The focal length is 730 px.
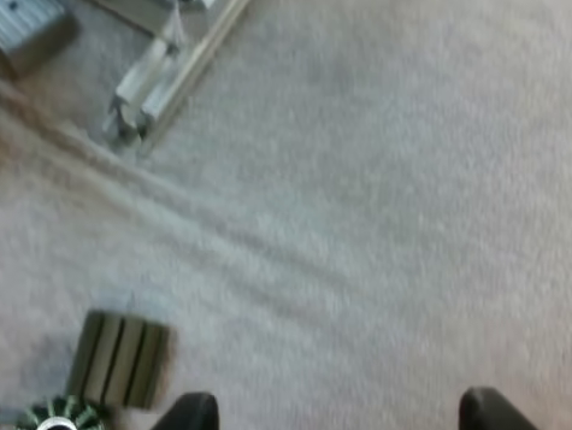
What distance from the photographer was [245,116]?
1.352 ft

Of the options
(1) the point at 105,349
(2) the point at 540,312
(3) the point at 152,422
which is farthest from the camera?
(2) the point at 540,312

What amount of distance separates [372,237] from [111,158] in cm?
14.7

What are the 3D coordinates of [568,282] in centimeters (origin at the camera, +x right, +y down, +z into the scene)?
(15.6, 3.7, 40.3)

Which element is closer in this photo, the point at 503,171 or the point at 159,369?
the point at 159,369

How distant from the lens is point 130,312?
374mm

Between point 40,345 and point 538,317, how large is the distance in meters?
0.260

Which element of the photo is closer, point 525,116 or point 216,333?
point 216,333

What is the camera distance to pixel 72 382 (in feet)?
1.093

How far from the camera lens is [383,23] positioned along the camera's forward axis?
43.7 centimetres

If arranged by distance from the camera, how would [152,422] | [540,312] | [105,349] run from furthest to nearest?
[540,312] > [152,422] > [105,349]

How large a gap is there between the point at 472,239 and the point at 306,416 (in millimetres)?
133

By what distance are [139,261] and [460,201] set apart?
0.589 ft

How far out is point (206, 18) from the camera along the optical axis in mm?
376

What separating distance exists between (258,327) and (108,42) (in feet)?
0.588

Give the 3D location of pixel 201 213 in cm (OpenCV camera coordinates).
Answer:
(-4.5, -0.1, 39.3)

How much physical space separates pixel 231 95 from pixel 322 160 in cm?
6.3

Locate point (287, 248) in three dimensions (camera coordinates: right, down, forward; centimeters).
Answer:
(0.1, 1.8, 39.2)

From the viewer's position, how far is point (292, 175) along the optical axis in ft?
1.330

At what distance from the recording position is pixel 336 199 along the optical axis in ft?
1.324

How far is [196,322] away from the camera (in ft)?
1.236

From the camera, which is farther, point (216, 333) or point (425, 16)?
point (425, 16)

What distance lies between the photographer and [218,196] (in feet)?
1.302
